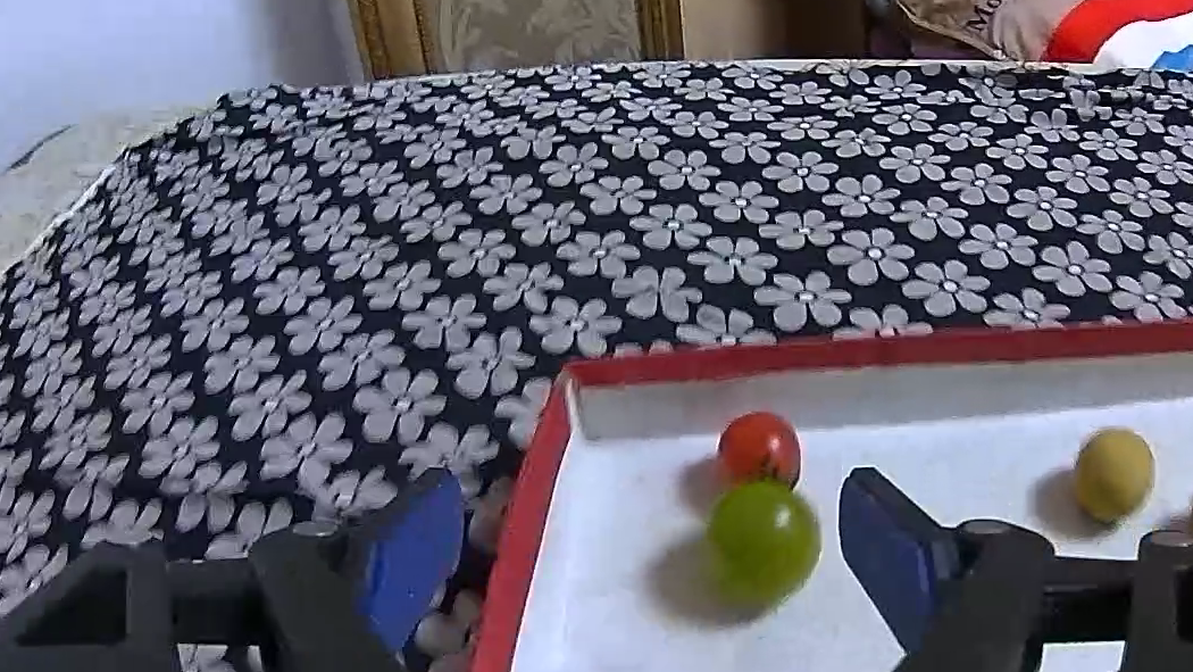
Prompt: Suppose the fingers open to 7 centimetres. Is the green tomato @ x=765, y=531 too wide to slip between them?
Response: No

Prompt: how far and which way, in camera directions (left/right, up/down, forward/back), is the green tomato @ x=765, y=531 from the red-rimmed white tray @ x=607, y=619? Measure in cm.
Response: 4.3 right; 3.0 up; 1.1 back

Prompt: Picture-wise, is the red tomato @ x=759, y=445 up or down from the red-rimmed white tray @ x=607, y=619?
Response: up

